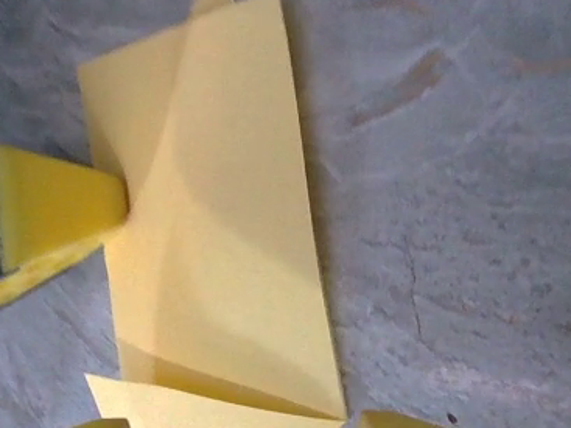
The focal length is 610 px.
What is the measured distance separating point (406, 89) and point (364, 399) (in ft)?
0.227

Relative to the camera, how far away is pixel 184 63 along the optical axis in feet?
0.515

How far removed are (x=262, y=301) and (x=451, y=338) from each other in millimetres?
51

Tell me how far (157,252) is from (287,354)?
0.174 feet

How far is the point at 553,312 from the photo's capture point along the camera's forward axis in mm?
106

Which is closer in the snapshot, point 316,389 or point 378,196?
point 378,196

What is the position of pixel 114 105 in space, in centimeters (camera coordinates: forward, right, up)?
(18.2, -5.2, 3.3)

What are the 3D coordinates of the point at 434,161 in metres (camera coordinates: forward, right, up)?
(0.115, 0.028, 0.010)

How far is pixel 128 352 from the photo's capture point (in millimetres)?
202

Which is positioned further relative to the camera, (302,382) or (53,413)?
(53,413)

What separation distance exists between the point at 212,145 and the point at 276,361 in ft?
0.189

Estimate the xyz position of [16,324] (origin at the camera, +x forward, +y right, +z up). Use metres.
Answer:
(0.277, -0.127, -0.052)

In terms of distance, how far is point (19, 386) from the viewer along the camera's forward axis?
29.2 centimetres

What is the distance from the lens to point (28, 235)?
0.158 m

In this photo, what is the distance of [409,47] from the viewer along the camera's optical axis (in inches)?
4.48

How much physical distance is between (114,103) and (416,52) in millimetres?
103

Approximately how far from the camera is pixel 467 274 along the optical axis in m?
0.115

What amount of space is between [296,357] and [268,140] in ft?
0.174

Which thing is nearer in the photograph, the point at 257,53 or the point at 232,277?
the point at 257,53

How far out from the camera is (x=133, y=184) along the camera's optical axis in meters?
0.182

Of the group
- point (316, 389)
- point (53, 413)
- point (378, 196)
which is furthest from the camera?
point (53, 413)

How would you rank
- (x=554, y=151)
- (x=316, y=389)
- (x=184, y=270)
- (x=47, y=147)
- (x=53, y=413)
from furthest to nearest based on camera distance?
1. (x=53, y=413)
2. (x=47, y=147)
3. (x=184, y=270)
4. (x=316, y=389)
5. (x=554, y=151)

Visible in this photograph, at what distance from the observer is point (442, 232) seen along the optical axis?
0.117 meters
